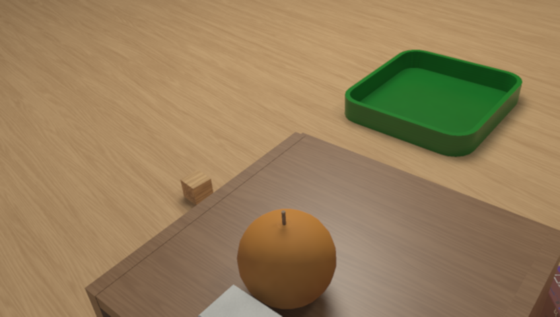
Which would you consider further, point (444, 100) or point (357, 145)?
point (444, 100)

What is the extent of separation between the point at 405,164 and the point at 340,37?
456 mm

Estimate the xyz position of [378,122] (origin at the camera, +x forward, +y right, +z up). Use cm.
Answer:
(78.5, 14.8, 5.4)

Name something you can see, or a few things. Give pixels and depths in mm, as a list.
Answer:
- block (197, 187): 666 mm
- tray (433, 101): 852 mm

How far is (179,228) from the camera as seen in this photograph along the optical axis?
40.9 cm

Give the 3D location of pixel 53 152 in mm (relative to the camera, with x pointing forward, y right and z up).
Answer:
(802, -347, 10)

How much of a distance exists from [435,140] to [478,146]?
0.225 ft

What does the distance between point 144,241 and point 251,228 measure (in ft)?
1.118

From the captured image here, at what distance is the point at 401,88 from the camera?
0.893 metres

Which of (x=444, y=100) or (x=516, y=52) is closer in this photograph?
(x=444, y=100)

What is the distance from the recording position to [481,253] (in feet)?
1.214

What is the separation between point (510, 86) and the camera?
85.1 centimetres

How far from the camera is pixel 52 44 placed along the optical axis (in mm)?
1154

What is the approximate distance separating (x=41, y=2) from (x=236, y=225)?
4.089 ft

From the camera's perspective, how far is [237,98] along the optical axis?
0.906 metres

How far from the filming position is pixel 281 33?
112.9 centimetres

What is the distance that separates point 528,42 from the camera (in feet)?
3.341

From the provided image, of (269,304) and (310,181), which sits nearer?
(269,304)
